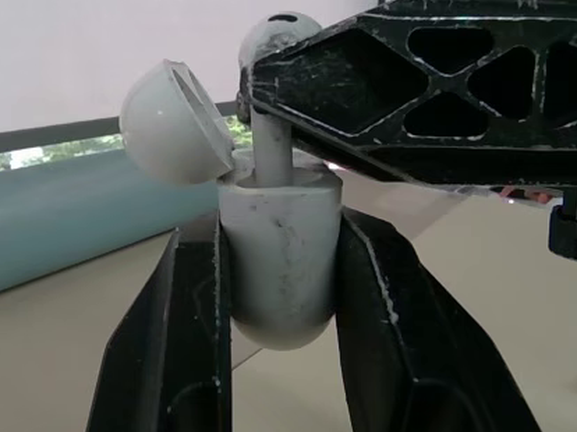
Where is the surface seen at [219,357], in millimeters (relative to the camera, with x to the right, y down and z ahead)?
(-8, 16, 61)

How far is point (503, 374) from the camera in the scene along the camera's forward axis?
0.065 meters

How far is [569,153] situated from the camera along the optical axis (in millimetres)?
69

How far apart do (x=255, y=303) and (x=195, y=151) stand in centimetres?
2.5

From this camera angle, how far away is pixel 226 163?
0.257 feet

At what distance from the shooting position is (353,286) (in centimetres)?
7.9

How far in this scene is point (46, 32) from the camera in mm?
741

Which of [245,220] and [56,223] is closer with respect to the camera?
[245,220]

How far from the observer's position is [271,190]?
78 millimetres

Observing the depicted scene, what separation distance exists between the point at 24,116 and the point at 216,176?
76.7cm

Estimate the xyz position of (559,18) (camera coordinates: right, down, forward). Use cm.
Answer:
(3.3, -2.4, 6.8)

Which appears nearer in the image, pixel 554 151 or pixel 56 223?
pixel 554 151

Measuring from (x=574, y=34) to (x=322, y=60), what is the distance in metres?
0.030

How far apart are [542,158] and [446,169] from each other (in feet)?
0.037

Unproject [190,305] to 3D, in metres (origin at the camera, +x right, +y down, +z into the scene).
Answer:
(-0.012, 0.011, 0.066)

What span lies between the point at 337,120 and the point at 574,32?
0.030 metres

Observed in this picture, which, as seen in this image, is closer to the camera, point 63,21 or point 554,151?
point 554,151

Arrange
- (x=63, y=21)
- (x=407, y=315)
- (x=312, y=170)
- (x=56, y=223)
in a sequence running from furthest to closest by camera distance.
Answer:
(x=63, y=21) > (x=56, y=223) > (x=312, y=170) > (x=407, y=315)

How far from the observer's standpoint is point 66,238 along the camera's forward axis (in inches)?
16.64

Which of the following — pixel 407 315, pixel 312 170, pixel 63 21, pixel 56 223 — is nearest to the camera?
pixel 407 315

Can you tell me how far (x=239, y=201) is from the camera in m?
0.079

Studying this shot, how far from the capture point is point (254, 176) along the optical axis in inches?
3.26
